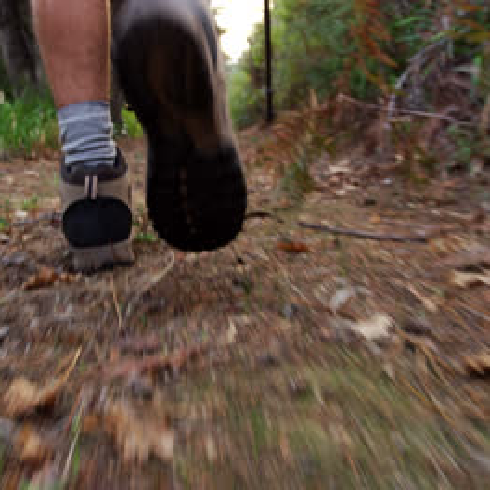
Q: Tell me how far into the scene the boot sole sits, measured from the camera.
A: 698mm, roughly.
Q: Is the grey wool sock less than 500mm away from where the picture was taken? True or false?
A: False.
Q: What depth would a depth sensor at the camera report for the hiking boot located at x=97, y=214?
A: The hiking boot located at x=97, y=214 sits about 775mm away.
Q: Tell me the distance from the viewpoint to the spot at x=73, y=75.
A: It's about 732mm away.
